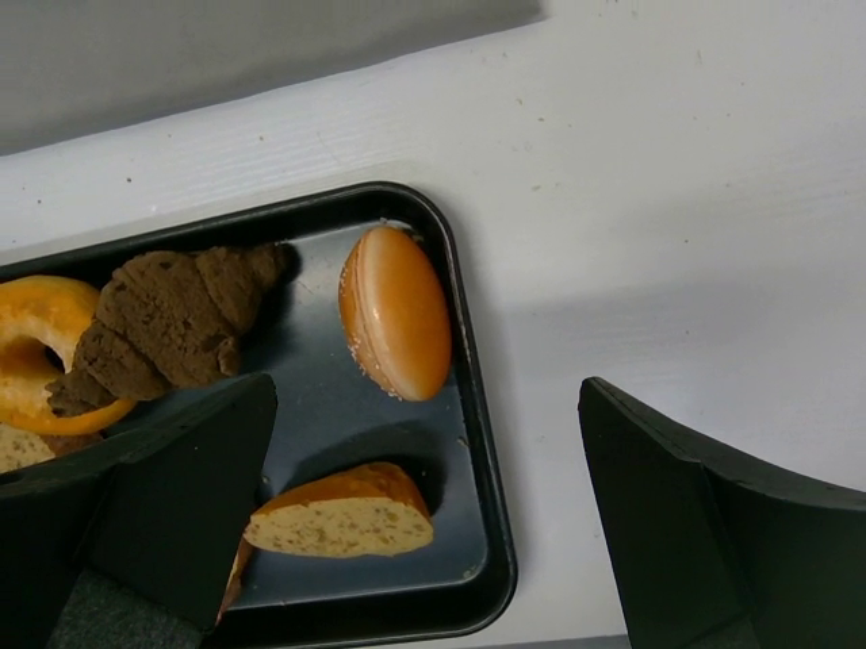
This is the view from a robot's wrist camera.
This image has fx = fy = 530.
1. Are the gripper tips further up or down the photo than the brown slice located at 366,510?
up
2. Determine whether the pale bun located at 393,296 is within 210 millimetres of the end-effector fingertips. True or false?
true
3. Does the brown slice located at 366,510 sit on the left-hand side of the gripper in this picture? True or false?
true
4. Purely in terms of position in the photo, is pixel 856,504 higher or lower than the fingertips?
lower
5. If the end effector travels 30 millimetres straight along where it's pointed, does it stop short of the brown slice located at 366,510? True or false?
false
